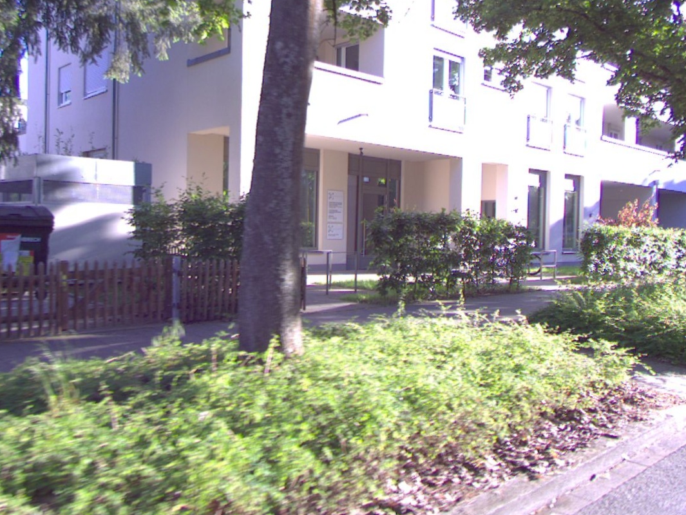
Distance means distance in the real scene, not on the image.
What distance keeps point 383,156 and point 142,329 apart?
15.0 metres

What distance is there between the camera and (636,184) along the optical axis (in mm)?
33208

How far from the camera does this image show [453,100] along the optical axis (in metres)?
20.1

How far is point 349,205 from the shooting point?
23996 mm

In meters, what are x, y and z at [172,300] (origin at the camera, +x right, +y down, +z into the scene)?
(-2.24, 0.54, 8.20)

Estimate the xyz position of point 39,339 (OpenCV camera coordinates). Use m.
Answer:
(-3.29, 0.86, 6.62)

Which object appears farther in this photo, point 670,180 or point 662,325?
point 670,180

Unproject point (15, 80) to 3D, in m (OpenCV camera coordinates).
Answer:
(-5.37, -2.79, 9.83)

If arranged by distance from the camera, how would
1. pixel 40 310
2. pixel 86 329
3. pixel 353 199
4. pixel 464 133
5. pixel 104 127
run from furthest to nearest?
pixel 353 199 > pixel 464 133 > pixel 104 127 > pixel 86 329 > pixel 40 310

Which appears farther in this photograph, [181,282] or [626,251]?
[626,251]

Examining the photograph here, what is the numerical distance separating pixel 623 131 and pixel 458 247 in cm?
2566

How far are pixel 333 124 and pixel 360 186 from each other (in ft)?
15.3

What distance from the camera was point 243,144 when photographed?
14.2 m

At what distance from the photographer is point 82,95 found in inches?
783

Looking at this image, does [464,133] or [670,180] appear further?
[670,180]

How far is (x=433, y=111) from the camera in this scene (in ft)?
63.7

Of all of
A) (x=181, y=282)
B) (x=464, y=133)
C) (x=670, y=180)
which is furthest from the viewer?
(x=670, y=180)

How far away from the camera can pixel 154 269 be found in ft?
26.1

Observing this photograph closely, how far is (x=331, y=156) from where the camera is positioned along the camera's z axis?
64.1 feet

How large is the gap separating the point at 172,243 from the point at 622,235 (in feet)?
48.2

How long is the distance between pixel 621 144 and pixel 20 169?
1005 inches

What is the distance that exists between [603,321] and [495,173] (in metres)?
15.1

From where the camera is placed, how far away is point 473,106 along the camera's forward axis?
68.7 ft
